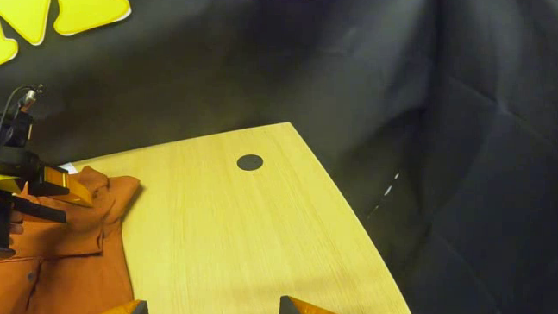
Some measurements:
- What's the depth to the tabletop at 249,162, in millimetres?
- 595 millimetres
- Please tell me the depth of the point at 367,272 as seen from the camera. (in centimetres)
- 36.8 centimetres
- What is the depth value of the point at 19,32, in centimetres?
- 30.4 centimetres
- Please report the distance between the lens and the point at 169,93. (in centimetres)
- 54.7 centimetres
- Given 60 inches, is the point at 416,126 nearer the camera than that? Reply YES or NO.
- YES
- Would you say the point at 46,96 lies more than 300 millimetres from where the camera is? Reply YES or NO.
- YES
